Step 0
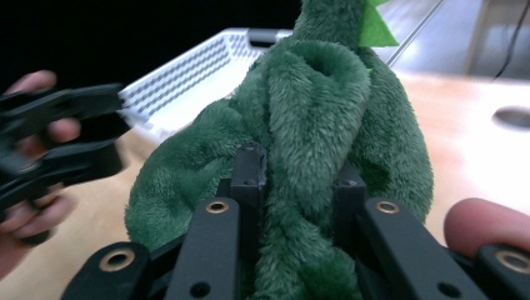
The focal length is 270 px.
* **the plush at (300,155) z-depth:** 82 millimetres.
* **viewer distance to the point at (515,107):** 347 millimetres.
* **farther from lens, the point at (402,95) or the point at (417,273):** The point at (402,95).
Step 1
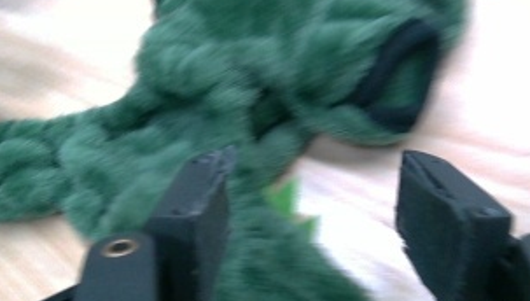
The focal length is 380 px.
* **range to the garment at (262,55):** 165 millimetres.
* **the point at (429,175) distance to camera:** 84 millimetres.
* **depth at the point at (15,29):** 306 millimetres.
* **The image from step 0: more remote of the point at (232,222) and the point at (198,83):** The point at (198,83).
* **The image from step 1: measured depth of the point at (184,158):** 165 millimetres.
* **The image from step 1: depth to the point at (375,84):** 149 millimetres.
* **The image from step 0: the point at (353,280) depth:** 73 millimetres.
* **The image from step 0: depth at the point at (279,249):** 79 millimetres.
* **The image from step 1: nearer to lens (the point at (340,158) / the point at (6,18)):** The point at (340,158).
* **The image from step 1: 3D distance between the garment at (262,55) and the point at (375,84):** 49 millimetres.
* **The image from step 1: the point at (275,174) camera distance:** 164 millimetres.
